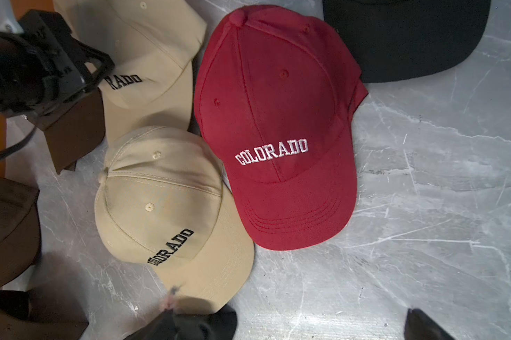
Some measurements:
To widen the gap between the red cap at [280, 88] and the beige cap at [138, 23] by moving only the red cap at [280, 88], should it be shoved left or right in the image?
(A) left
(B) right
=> (B)
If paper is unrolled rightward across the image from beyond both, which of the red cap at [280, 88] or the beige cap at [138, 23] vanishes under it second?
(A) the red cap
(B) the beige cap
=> (A)
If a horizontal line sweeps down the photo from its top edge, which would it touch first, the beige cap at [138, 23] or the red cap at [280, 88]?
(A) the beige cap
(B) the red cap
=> (A)
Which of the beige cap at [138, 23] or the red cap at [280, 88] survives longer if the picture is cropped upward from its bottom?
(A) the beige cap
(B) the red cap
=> (A)
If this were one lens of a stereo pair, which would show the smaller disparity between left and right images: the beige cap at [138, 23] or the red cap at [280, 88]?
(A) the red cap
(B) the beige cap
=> (B)
